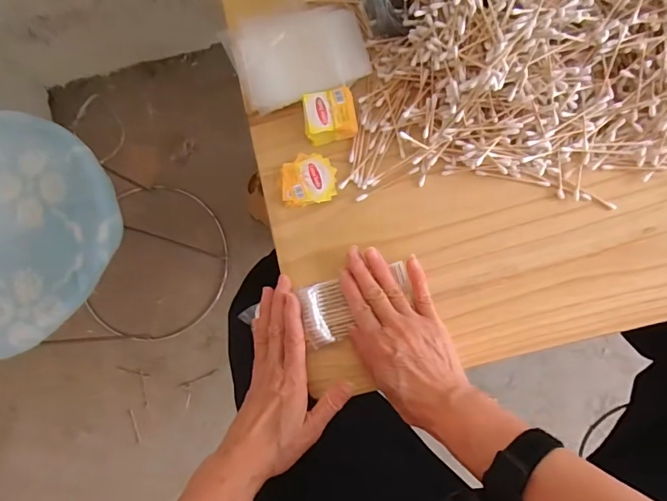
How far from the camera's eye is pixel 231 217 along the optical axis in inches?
37.97

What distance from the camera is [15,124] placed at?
21.69 inches

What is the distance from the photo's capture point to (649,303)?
391 millimetres

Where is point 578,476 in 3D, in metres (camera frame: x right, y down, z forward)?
(0.150, 0.138, 0.265)

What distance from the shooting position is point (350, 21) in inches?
16.64

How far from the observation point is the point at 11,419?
92.5cm

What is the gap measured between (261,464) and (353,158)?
0.957 ft

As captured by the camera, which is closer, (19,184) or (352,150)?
(352,150)

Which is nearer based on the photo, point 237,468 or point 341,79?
point 237,468

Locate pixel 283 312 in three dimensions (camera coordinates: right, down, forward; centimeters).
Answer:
(-4.7, 5.8, 40.7)

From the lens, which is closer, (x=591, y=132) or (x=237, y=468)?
(x=237, y=468)

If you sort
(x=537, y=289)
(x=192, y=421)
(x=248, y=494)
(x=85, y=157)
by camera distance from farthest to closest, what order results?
(x=192, y=421) > (x=85, y=157) > (x=537, y=289) > (x=248, y=494)

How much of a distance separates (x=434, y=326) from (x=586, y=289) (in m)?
0.14

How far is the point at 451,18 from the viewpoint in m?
0.39

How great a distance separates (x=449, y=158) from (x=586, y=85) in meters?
0.14

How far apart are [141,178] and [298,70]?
0.65 metres

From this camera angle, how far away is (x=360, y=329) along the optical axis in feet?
1.29

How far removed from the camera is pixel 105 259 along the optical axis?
54.3cm

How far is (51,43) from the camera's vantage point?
84.1 cm

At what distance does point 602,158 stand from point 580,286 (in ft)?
0.41

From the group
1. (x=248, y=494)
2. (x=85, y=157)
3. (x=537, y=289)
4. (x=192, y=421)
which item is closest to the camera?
(x=248, y=494)

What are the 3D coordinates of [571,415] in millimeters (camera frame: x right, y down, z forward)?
(466, 323, 848)

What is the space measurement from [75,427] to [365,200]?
2.918ft
